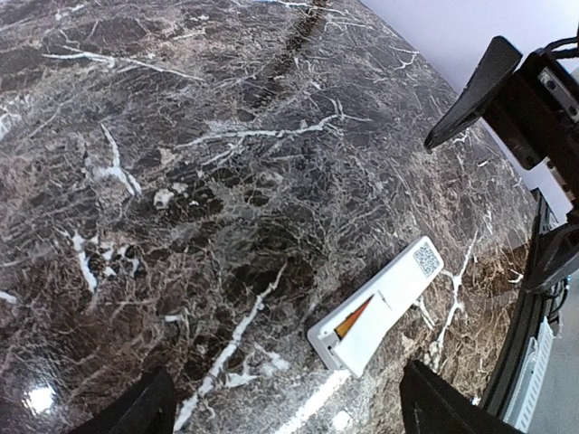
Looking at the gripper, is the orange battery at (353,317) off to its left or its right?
Right.
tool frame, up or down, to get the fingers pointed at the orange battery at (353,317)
Down.
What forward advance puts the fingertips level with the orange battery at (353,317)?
9.3 centimeters.
